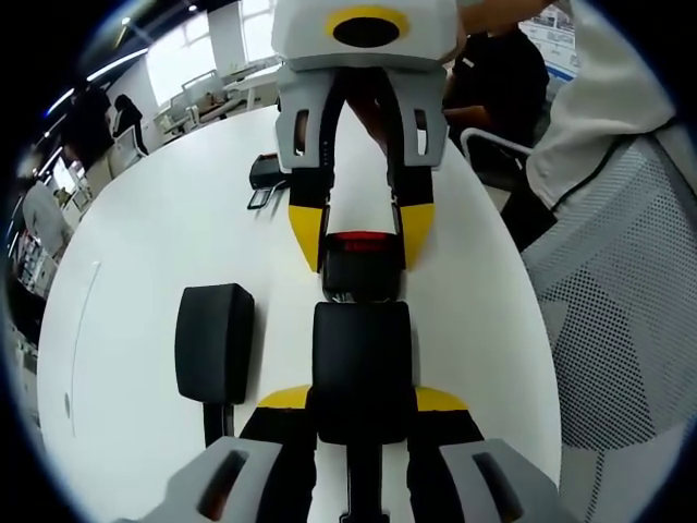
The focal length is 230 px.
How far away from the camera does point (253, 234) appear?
0.611ft

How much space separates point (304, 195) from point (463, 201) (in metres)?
0.161

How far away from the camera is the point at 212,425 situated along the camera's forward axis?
101mm

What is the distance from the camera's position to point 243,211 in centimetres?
20.4

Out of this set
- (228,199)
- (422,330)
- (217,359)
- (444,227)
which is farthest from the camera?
(228,199)

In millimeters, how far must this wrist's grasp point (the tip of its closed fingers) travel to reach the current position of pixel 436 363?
47

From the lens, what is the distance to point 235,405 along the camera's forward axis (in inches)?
4.50

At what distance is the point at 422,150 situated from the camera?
114 millimetres

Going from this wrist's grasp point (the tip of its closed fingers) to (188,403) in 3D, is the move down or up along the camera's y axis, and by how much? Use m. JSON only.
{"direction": "down", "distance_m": 0.029}

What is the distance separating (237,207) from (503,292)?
0.257m

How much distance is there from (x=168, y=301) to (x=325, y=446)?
174mm

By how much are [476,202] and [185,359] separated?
278 mm

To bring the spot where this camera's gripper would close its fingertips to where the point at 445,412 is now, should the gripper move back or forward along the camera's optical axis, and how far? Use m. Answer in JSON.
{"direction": "back", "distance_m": 0.040}

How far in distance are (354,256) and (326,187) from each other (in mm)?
45

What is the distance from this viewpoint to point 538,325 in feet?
0.447

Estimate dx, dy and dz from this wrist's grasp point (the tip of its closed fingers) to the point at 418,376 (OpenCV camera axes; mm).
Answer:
(33, -1, 10)

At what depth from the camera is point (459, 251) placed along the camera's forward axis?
173 millimetres

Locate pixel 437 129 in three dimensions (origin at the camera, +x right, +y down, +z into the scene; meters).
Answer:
(0.044, -0.083, 0.103)

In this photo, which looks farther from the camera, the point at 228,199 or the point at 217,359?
the point at 228,199

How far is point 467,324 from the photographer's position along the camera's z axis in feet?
0.463

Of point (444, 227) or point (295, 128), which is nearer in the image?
point (295, 128)

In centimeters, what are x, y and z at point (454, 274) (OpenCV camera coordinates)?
(7.2, -0.4, 16.2)

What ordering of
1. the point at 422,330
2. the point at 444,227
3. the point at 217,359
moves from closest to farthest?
the point at 217,359 → the point at 422,330 → the point at 444,227

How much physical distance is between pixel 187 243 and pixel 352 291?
0.601 ft

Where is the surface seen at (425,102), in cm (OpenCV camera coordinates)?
(3.6, -9.5, 9.4)

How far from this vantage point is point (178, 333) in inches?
4.32

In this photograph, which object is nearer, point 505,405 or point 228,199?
point 505,405
